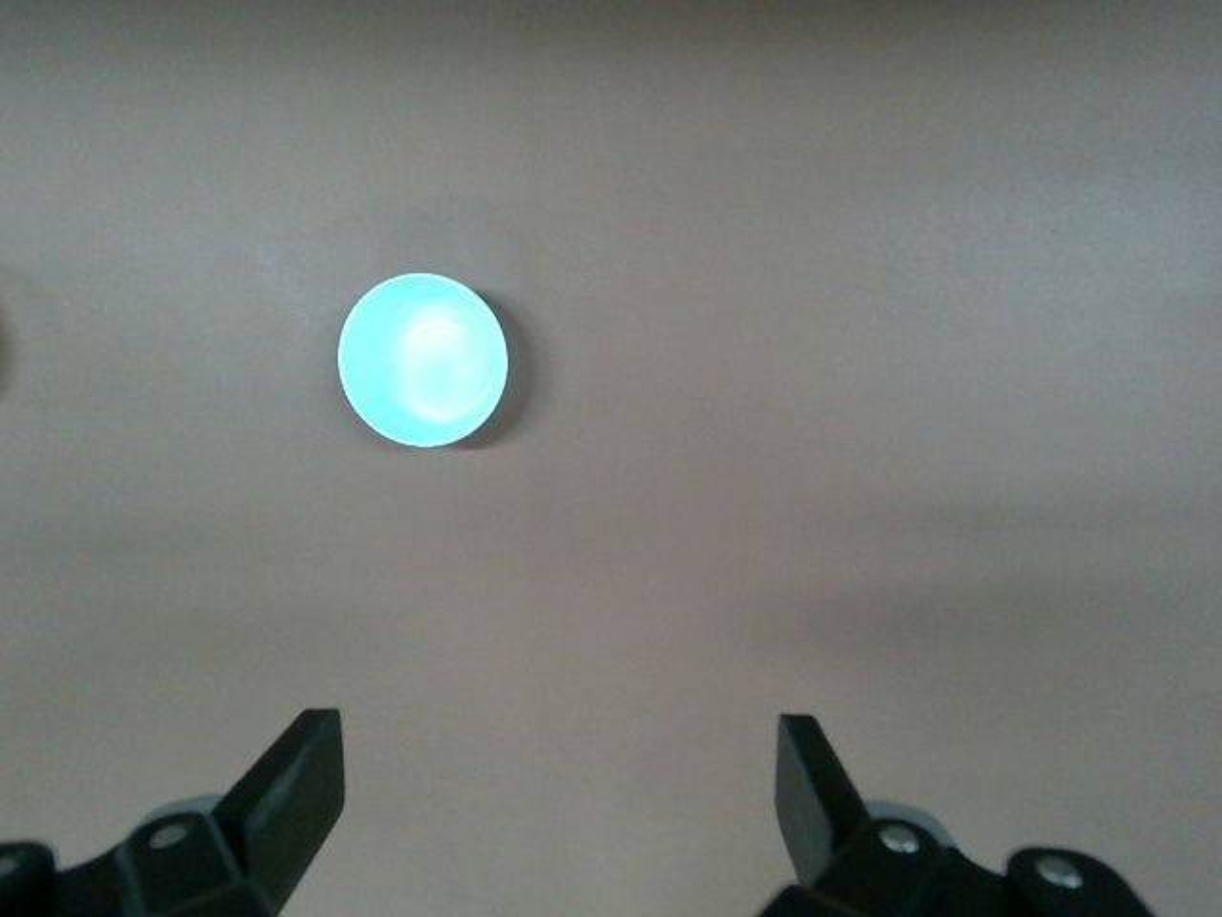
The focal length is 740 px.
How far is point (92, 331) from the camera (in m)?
0.563
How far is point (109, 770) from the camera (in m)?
0.609
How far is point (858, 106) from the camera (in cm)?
52.0
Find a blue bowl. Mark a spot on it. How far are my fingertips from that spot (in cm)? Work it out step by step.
Where the fingertips would meet: at (567, 730), depth ≈ 16.4 cm
Blue bowl: at (424, 362), depth ≈ 54.9 cm
Forward = object depth − fingertip depth = 54.9 − 16.4 = 38.5 cm
Right of the fingertips ≈ -13.1 cm
Down from the fingertips ≈ -13.4 cm
Distance = √(forward² + right² + down²) = √(38.5² + (-13.1)² + (-13.4)²) = 42.8 cm
